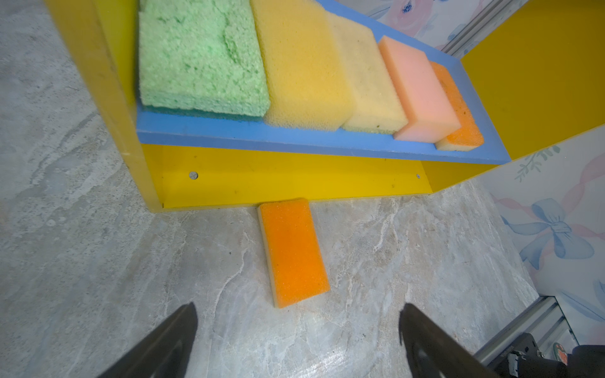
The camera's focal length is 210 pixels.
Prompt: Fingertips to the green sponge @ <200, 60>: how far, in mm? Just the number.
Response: 140

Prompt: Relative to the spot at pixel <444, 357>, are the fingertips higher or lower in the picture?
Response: higher

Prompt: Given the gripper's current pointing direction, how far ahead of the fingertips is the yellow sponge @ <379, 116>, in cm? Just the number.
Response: 12.9

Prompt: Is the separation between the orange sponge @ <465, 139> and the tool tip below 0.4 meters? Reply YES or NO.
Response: YES

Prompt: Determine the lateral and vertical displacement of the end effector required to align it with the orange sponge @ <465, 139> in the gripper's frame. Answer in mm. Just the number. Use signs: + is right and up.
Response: [197, 31]

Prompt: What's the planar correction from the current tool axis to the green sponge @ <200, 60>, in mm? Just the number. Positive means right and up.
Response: [-55, 98]

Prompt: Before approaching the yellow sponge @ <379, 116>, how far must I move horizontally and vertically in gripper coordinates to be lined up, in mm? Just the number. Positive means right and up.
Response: [73, 63]

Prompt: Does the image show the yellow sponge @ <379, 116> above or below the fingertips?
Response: above

